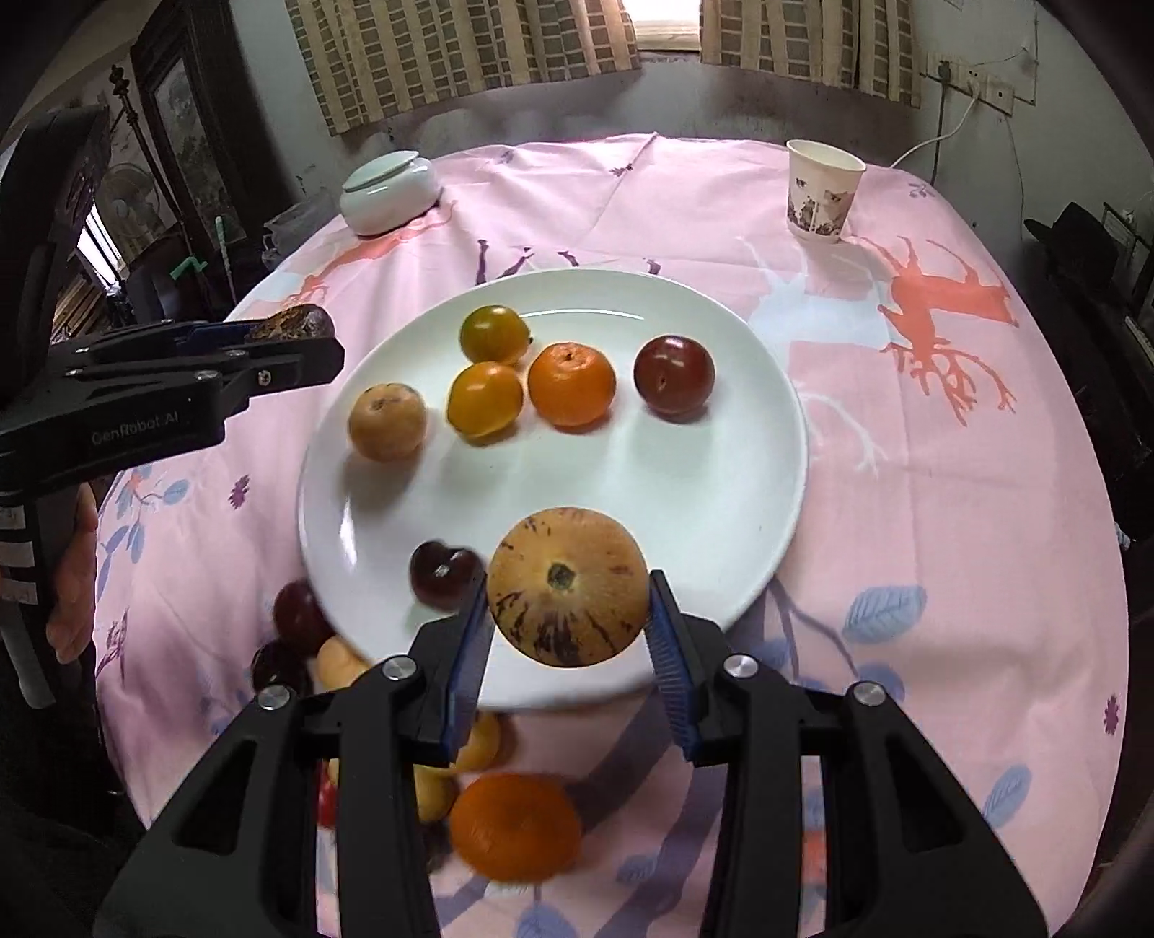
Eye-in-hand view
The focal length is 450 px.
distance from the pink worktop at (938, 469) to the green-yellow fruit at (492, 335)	0.260 m
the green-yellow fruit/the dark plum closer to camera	the dark plum
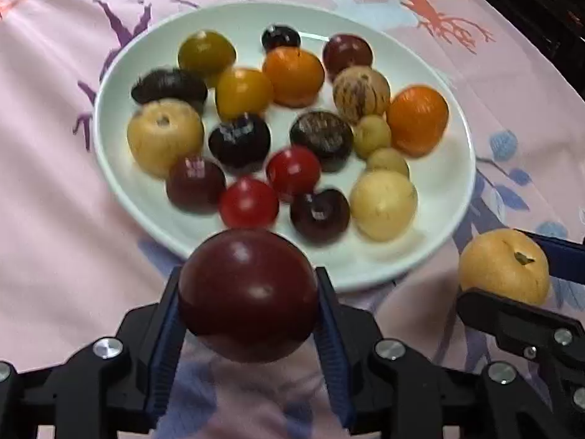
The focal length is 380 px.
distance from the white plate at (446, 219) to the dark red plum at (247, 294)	0.158 m
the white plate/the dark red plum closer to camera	the dark red plum
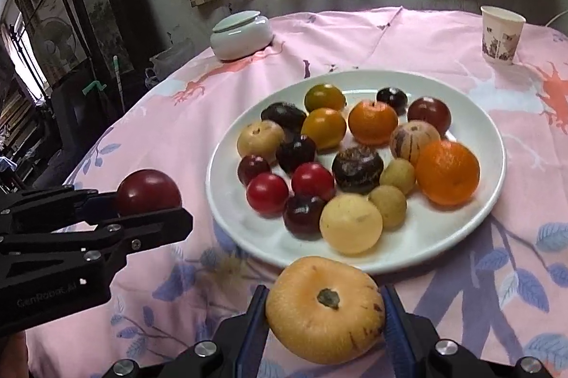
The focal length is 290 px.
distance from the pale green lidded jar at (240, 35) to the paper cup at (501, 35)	0.478 m
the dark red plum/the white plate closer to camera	the dark red plum
